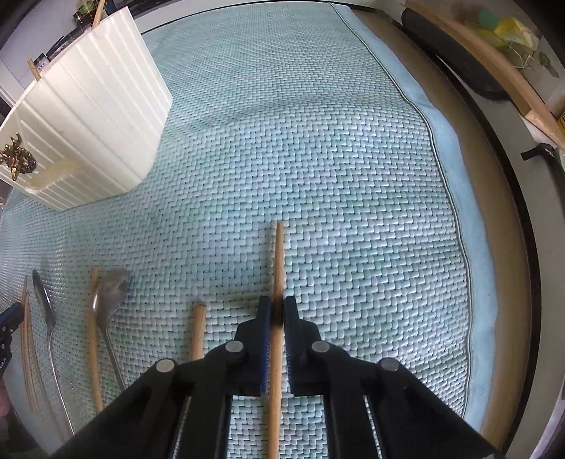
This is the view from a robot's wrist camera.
Input: What's the distance from my viewpoint to pixel 376,274? Measure in cm. Just the number.
Output: 12.6
Input: Distance of pixel 274,258 relative to pixel 376,274? Measure in cm. Just the number.
Output: 6.3
Input: I want to know how far pixel 274,258 is from the camera. Measure in cm. Just the number.
Output: 12.9
Input: Assess if pixel 114,330 is at a larger distance from the camera than pixel 448,147. (yes/no)
Output: no
Input: please estimate depth for pixel 317,73
Measure in cm. Just the number.
Output: 18.8
Input: From the camera's point of view, is pixel 202,197 more than 8 cm away? (yes/no)
Output: yes
Input: Find the distance between pixel 317,73 and pixel 448,147. Measure in cm. Just the number.
Output: 14.6
